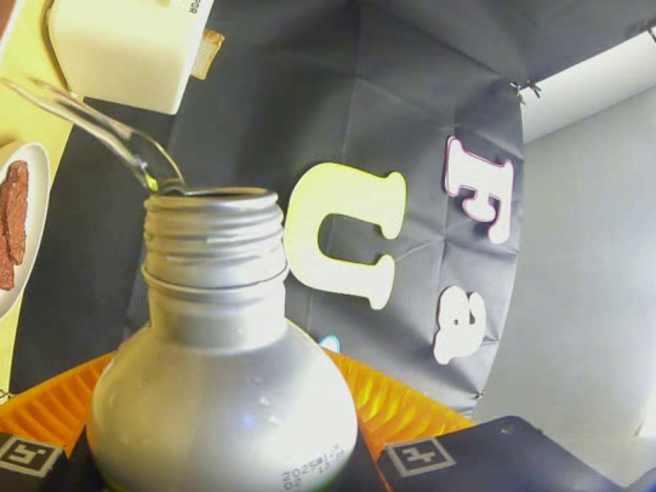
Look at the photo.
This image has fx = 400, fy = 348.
the white toaster near (132, 32) distance from the bottle near (221, 425) - 0.345 m
the point at (133, 439) distance from the point at (536, 240) - 2.299 m
camera-to-white toaster near (132, 32) distance - 0.261 m
